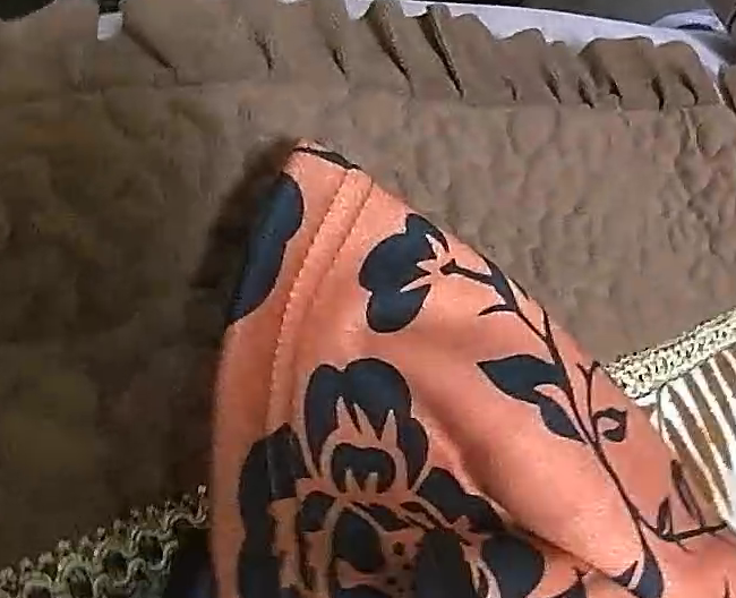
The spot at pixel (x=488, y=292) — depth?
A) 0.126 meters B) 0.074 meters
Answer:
A)
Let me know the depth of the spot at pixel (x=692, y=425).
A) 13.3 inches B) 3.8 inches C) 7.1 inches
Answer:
C)
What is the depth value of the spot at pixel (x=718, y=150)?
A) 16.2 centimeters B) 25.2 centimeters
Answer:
B)
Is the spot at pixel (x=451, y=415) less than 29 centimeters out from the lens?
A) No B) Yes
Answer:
B)
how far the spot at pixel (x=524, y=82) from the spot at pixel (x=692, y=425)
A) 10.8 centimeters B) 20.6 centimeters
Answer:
A)
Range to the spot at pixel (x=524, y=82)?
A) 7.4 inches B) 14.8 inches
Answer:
A)
